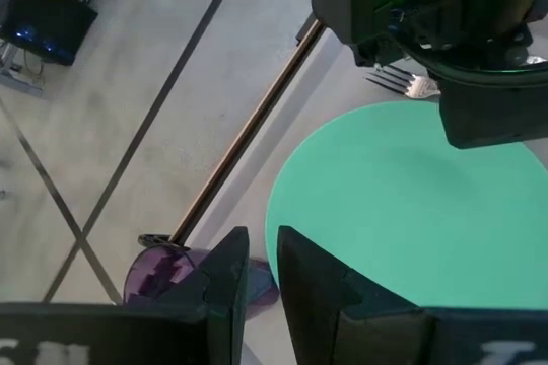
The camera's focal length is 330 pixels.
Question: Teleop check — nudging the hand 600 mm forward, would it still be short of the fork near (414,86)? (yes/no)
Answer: No.

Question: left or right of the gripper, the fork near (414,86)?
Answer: Right.

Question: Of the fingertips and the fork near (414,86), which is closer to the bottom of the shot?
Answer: The fingertips.

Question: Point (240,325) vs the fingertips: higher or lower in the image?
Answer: Lower.

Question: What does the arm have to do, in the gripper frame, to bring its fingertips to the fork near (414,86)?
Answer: Right by 178 mm / up by 37 mm / forward by 251 mm.

